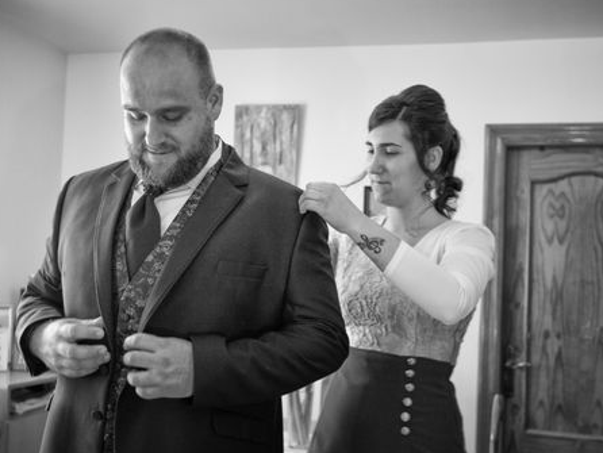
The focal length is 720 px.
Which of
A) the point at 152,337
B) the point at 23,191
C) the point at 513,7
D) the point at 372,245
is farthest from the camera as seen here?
the point at 23,191

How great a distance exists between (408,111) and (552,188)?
8.17 feet

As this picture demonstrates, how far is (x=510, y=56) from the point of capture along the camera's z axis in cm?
409

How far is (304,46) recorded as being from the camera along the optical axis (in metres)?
4.40

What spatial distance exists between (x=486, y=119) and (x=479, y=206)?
49 centimetres

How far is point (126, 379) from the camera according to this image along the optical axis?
1.23m

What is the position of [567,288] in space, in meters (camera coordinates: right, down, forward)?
(1.49, 0.35, 4.02)

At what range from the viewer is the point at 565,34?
12.9ft

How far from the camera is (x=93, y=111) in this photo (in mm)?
4778

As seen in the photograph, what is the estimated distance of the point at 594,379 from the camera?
3953 millimetres

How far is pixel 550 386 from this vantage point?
13.1 ft

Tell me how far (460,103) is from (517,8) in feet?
2.26

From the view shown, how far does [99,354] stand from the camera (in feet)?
3.86

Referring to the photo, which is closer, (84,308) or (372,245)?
(84,308)

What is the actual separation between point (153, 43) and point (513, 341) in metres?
3.28

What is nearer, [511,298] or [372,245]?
[372,245]

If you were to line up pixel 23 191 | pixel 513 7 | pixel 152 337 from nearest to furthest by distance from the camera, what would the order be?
pixel 152 337 < pixel 513 7 < pixel 23 191

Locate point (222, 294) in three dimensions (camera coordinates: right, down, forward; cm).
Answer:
(-13, 12, 124)

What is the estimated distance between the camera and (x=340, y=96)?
434 centimetres

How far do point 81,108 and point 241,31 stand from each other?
4.25ft

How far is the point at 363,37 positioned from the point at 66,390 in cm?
326

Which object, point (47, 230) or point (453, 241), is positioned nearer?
point (453, 241)

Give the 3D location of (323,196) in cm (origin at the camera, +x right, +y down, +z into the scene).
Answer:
(4, -6, 144)
